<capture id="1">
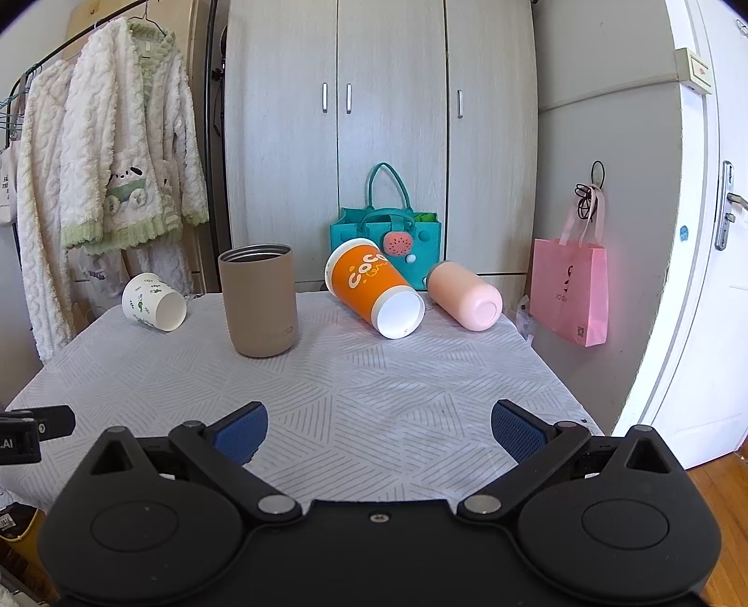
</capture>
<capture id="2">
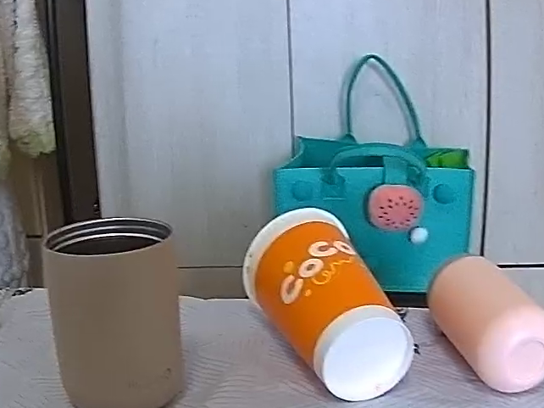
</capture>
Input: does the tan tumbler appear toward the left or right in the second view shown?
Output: Left.
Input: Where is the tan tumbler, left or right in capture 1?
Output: Left.
